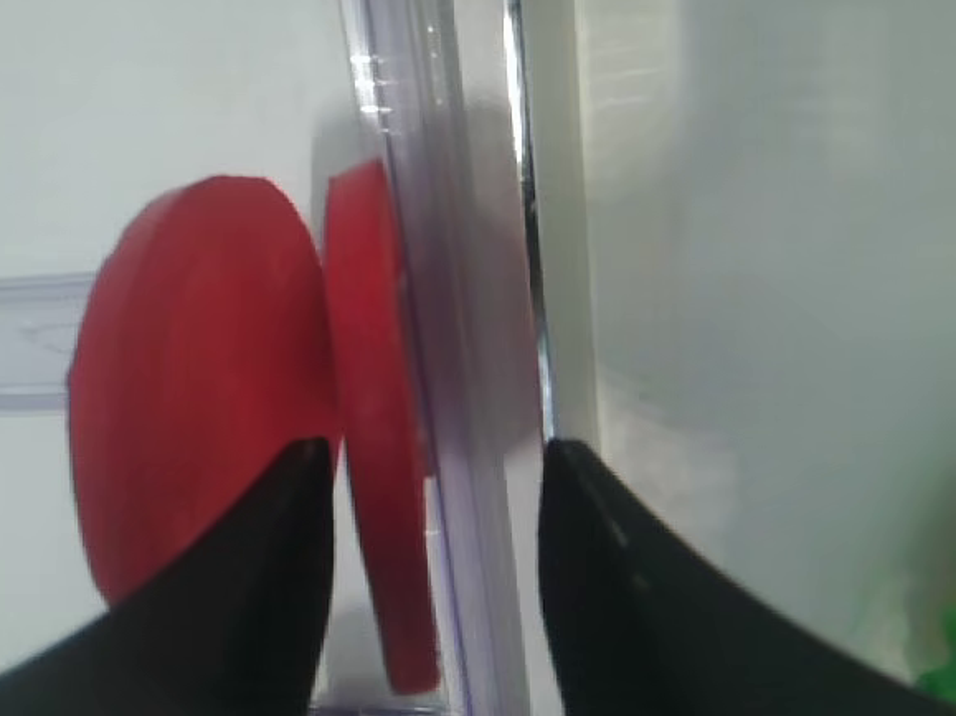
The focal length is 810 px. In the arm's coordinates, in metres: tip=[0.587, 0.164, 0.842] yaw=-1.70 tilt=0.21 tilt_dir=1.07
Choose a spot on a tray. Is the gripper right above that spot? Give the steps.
Tray: at (458, 357)
Going straight down, the gripper lands at: (436, 471)
Error right in the image ≈ -0.005 m, after correcting for the viewing angle (in raw pixels, the point is right of the landing spot)
Error up in the image ≈ -0.005 m, after correcting for the viewing angle (in raw pixels, the point is above the landing spot)
Image right, in the arm's axes = (cos(yaw), sin(yaw)) = (cos(-1.70), sin(-1.70)) = (-0.129, -0.992)
Image up, in the arm's axes = (-sin(yaw), cos(yaw)) = (0.992, -0.129)
Move = error right × image right + error up × image up = -0.005 × (-0.129, -0.992) + (-0.005) × (0.992, -0.129) = (-0.004, 0.006) m
Goal = tip + move = (0.587, 0.164) + (-0.004, 0.006) = (0.583, 0.170) m
Distance to move = √((-0.004)² + 0.006²) = 0.007 m
Lined up (within 0.02 m)? 0.007 < 0.02, so yes
